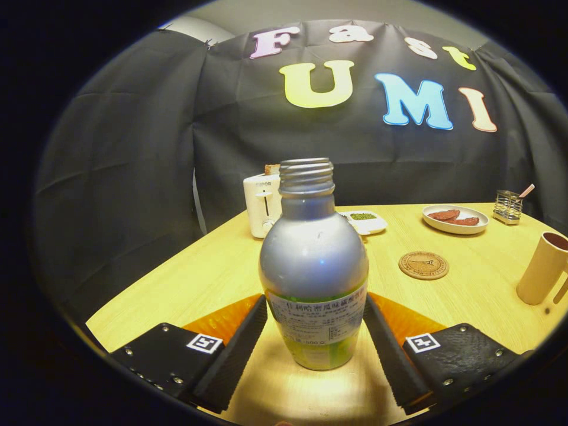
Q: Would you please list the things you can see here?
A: I can see a silver bottle, a gripper, a round coaster, a mug, a plate of food, a small dish with something green, a white appliance, a small wire-like holder and colourful letters.
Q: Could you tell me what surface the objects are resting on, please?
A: They are resting on a light wooden table.
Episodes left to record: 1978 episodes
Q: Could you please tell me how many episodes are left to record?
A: 1978 episodes
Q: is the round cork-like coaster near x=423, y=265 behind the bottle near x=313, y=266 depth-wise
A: yes
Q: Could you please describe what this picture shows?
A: A two-fingered gripper is positioned around an open silver bottle on a wooden table, with dishes and other items behind it and colourful letters on a black backdrop.
